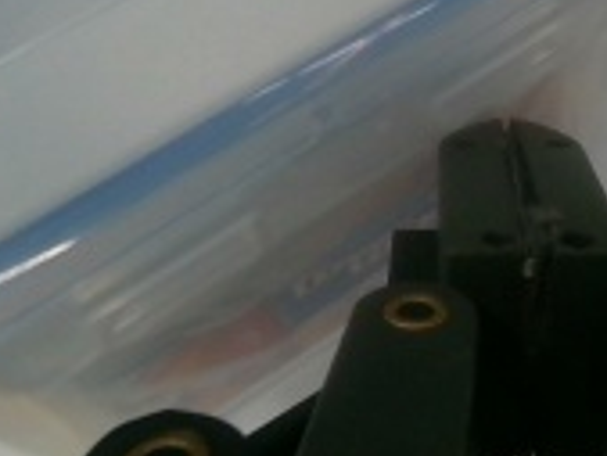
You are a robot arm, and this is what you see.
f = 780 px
Estimate the camera's range to the spot at pixel (540, 235). Reply in plain English.
7.8 cm.
Give an estimate of the distance between the spot at pixel (540, 235) and the spot at pixel (317, 249). Reply in plain English.
Best guess: 4.4 cm.
The spot at pixel (199, 152) is further than the spot at pixel (325, 403) by how much? Reply in plain English.
2.5 cm, approximately.
How far does the camera sit from the spot at pixel (454, 84)? Reply in plain English.
About 10.5 cm.
I'd like the distance from the camera to the spot at pixel (465, 400). Reply in plain English.
Roughly 6.1 cm from the viewpoint.
